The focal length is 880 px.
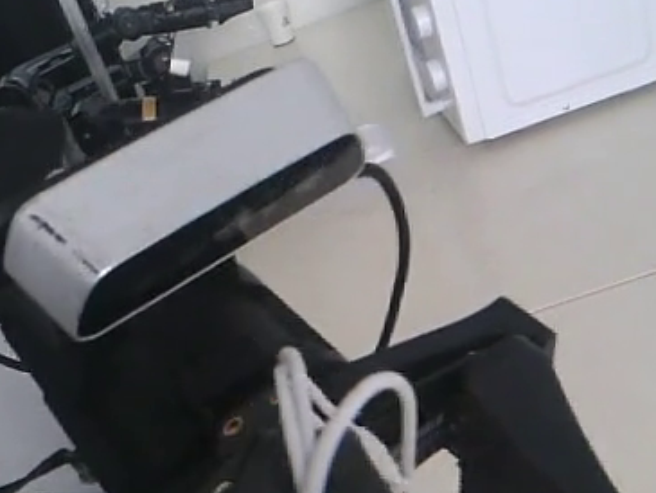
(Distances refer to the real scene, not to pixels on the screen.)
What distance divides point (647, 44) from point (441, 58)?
0.902 feet

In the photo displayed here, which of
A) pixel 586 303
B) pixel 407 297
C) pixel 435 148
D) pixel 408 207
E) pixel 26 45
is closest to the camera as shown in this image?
pixel 586 303

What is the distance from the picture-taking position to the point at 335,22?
6.946 feet

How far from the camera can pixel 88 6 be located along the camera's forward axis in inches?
68.51

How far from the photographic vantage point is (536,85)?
1.218 metres

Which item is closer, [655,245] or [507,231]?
[655,245]

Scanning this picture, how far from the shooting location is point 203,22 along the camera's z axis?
5.434 feet

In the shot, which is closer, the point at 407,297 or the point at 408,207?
the point at 407,297

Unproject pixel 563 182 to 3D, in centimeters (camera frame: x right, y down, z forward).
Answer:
(28.6, -7.8, 109.5)

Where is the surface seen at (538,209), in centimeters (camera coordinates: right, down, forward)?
(24.8, -4.4, 106.0)

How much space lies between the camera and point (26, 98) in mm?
1593

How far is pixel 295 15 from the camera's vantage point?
2.183 meters

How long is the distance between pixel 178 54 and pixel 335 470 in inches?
40.43

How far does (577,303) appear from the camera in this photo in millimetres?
879

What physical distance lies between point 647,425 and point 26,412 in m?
0.997

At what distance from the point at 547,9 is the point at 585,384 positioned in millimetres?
587

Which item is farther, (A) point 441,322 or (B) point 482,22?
(B) point 482,22

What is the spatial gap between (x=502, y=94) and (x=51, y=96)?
835 mm

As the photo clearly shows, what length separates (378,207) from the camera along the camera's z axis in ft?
3.922

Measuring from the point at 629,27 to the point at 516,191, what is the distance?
28.9 cm

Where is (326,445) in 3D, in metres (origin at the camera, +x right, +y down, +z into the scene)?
(0.000, 0.025, 0.110)

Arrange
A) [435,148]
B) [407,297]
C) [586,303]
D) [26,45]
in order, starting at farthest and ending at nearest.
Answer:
[26,45], [435,148], [407,297], [586,303]

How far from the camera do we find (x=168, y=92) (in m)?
1.106
